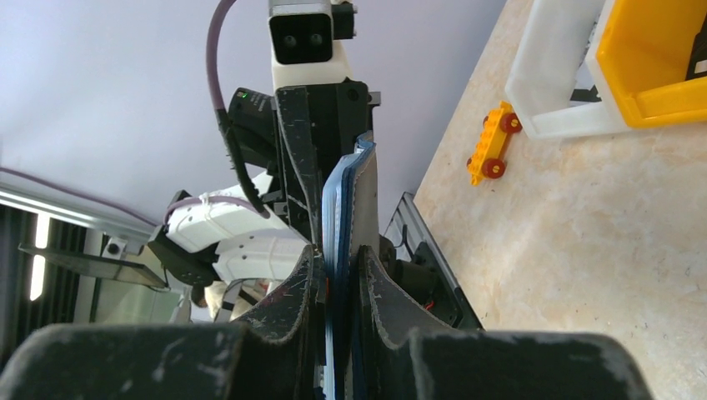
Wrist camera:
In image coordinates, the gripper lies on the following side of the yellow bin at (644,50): left.
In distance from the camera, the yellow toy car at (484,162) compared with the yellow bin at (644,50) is farther.
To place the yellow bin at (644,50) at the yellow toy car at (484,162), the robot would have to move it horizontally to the left in the image.
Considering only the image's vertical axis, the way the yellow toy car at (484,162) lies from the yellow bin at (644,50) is down.
